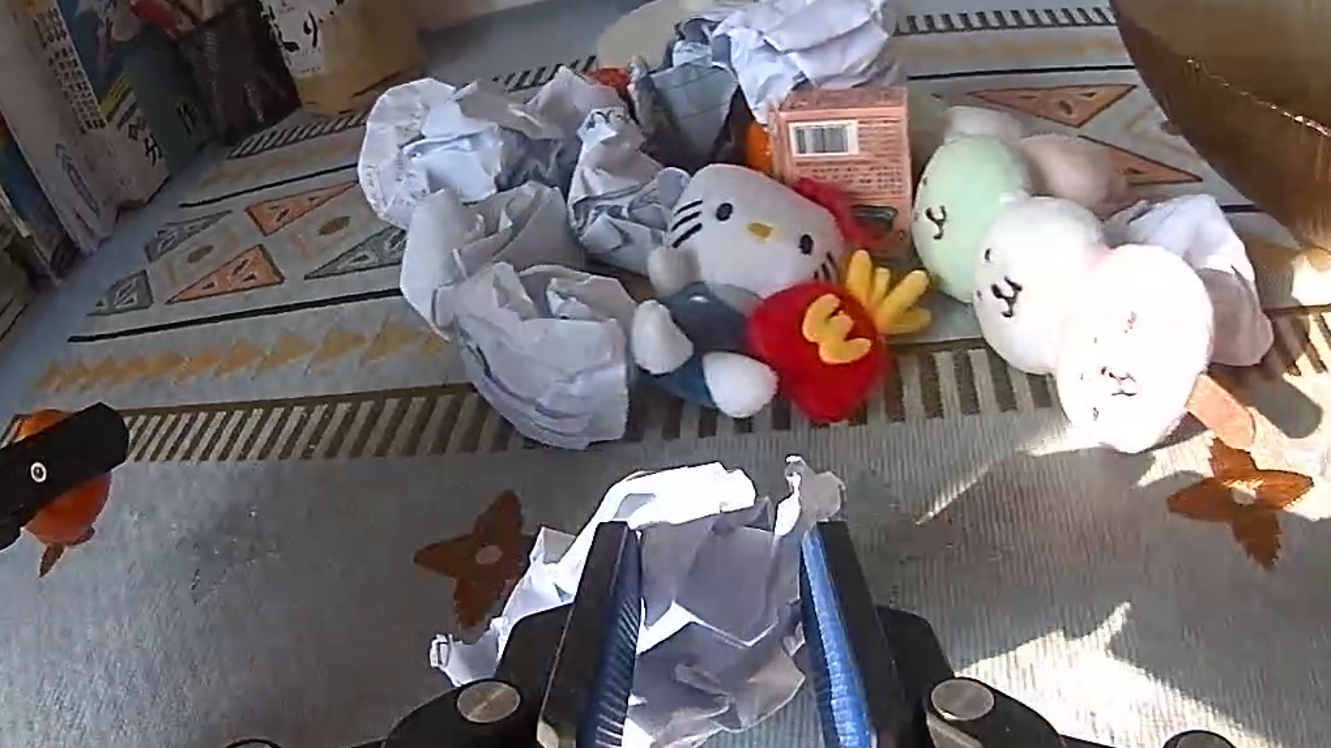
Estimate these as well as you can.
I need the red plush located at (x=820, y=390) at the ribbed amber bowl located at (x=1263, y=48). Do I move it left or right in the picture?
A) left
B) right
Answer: B) right
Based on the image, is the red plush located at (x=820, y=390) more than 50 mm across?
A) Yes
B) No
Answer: B) No
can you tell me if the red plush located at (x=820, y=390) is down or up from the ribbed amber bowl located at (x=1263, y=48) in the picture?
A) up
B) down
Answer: B) down
